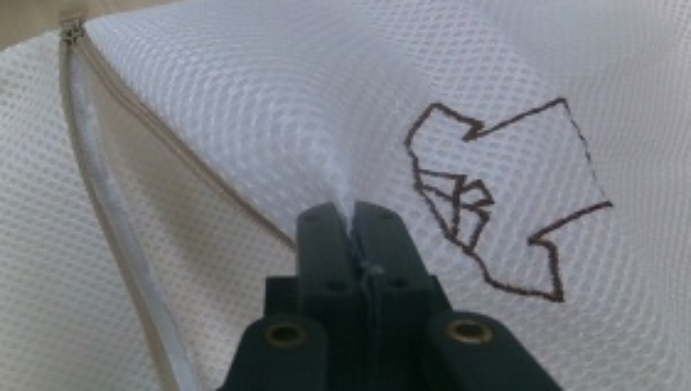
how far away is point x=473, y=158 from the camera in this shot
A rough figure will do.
7 inches

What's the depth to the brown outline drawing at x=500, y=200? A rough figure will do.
7 inches

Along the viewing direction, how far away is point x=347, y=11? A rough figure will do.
8 inches

